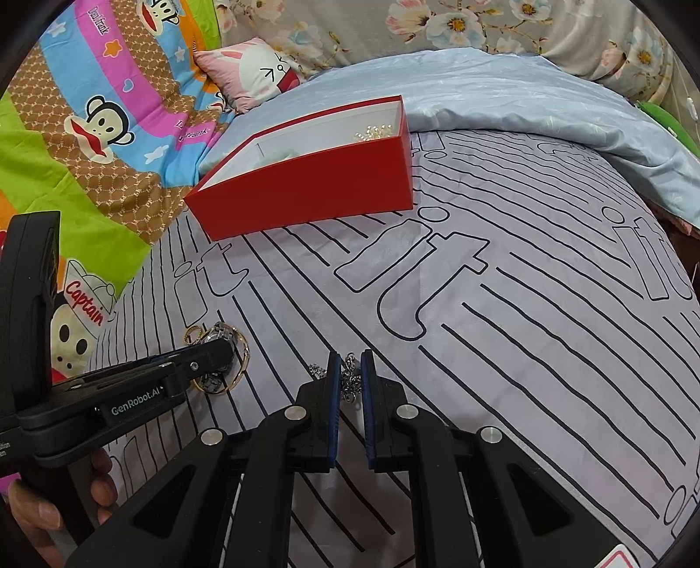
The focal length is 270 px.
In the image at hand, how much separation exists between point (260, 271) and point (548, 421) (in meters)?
0.230

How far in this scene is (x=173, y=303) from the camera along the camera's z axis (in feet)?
0.768

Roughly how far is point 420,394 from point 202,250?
27.7 cm

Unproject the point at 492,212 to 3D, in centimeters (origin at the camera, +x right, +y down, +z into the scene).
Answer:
(11.3, -6.6, 19.0)

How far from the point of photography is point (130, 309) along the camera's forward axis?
258 millimetres

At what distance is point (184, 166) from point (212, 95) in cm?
47.5

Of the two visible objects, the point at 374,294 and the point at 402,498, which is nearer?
the point at 402,498

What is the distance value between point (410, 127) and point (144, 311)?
41.2 centimetres

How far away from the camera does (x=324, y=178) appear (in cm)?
20.4

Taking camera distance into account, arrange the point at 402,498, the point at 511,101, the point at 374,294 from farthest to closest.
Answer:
the point at 511,101 > the point at 374,294 > the point at 402,498

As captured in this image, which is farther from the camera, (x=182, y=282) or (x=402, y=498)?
(x=182, y=282)

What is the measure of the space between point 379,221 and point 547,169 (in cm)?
19.8

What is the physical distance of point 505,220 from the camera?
0.181 m

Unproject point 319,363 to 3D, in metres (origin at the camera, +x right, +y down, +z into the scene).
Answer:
(-0.019, 0.041, 0.157)

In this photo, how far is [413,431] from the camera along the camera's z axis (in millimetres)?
70

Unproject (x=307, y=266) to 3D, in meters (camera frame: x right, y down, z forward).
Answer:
(-0.034, -0.022, 0.208)

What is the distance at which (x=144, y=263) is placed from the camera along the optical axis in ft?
1.044

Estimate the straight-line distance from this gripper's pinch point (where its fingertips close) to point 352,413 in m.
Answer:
0.026

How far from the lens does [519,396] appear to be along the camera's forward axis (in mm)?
110

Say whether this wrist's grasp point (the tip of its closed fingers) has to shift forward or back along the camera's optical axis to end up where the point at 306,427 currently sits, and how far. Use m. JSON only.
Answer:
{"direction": "back", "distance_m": 0.054}

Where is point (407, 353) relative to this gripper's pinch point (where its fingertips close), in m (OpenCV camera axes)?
(0.030, -0.004, 0.016)

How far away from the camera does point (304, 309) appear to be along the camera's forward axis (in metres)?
0.183

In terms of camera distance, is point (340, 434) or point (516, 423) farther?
point (340, 434)

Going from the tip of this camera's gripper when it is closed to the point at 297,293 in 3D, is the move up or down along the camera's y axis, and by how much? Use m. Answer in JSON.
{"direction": "up", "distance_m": 0.037}

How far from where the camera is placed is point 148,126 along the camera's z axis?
0.444 m

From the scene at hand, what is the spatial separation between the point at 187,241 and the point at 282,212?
0.543 feet

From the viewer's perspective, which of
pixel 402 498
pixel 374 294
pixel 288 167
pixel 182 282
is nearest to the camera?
pixel 402 498
